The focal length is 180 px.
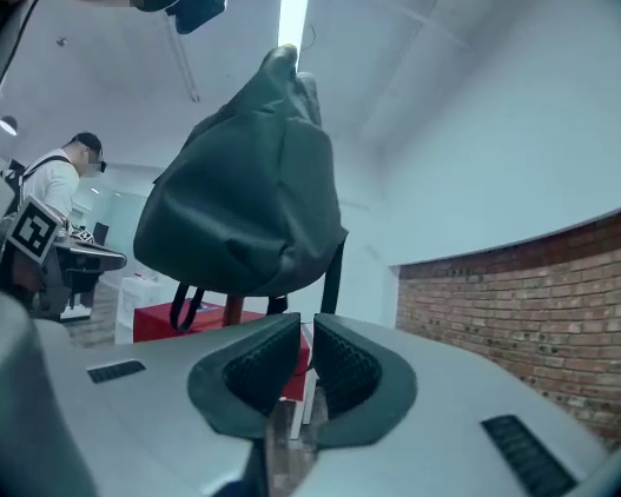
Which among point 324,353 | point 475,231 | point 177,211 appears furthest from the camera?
point 475,231

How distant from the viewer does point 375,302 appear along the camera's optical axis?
2.030 metres

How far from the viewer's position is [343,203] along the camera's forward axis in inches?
82.06

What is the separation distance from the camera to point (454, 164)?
113.6 cm

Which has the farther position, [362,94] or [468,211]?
[362,94]

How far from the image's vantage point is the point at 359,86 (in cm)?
147.8

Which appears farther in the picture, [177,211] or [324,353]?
[177,211]

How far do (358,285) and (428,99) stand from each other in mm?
2208

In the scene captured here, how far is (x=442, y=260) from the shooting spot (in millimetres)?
1363

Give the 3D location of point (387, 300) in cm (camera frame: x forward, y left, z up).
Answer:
(194.6, -88.2, -61.8)

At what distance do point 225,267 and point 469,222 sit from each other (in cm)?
155.2

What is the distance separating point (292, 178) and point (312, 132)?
0.177 feet

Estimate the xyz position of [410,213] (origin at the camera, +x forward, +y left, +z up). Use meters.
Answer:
(1.705, -1.060, 0.353)

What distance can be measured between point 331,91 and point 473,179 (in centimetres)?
177.5

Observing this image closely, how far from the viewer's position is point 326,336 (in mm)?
91

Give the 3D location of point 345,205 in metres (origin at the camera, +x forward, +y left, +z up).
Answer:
(2.087, -0.431, 0.520)

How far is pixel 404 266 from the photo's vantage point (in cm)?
186.7

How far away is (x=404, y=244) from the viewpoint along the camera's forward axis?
177.7 centimetres

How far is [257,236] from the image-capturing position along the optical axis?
0.447 feet

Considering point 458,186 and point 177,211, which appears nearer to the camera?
point 177,211

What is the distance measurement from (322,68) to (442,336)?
284.4 centimetres

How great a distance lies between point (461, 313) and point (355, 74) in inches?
97.07

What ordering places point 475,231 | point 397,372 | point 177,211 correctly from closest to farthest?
point 397,372, point 177,211, point 475,231
